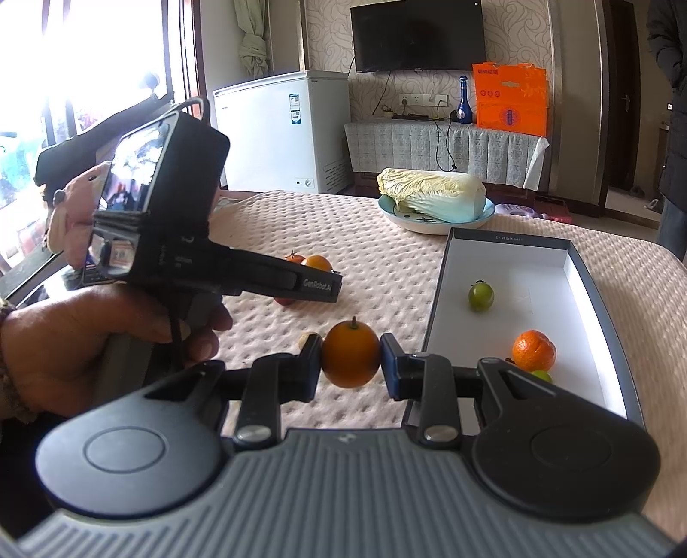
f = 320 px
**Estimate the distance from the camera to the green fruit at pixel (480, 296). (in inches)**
12.0 inches

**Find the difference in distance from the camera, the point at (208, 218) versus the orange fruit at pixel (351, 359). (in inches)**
0.8 inches

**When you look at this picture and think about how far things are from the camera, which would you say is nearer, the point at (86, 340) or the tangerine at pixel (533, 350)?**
the point at (86, 340)

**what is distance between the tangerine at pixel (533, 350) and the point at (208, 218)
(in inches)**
9.6 inches

